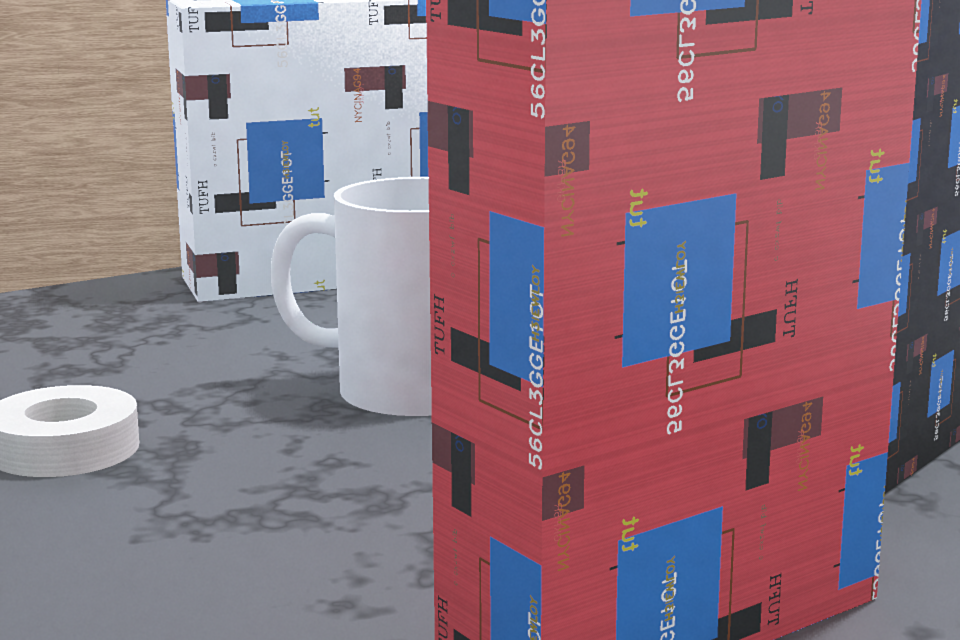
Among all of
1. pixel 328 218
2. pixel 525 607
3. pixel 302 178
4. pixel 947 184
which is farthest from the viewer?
pixel 302 178

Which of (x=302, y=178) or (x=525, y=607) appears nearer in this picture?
(x=525, y=607)

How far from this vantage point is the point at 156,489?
67.7 cm

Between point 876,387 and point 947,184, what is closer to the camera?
point 876,387

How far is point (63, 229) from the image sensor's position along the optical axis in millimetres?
3606

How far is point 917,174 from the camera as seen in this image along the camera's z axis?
2.082 ft

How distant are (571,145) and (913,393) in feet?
0.951

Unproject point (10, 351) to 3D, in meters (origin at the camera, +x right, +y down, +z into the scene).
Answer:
(-0.254, 0.017, 0.862)

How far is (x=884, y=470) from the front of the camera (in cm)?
56.1

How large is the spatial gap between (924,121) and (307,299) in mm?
435

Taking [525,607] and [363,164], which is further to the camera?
[363,164]

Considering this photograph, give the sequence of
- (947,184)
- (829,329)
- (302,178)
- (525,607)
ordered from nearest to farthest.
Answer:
(525,607)
(829,329)
(947,184)
(302,178)

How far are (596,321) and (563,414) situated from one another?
2.9cm

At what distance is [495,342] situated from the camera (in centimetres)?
47.2

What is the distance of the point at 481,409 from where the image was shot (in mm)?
485

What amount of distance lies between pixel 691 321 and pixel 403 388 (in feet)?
0.959

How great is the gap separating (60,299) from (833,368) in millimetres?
567

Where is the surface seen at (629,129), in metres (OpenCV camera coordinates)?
(0.043, -0.054, 0.453)

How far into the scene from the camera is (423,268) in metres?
0.741

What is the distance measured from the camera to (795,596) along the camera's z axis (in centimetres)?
54.8

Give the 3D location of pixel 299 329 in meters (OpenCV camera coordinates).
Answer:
(-0.091, 0.005, 0.801)

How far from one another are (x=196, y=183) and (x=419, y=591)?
416 millimetres

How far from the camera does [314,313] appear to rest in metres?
0.929
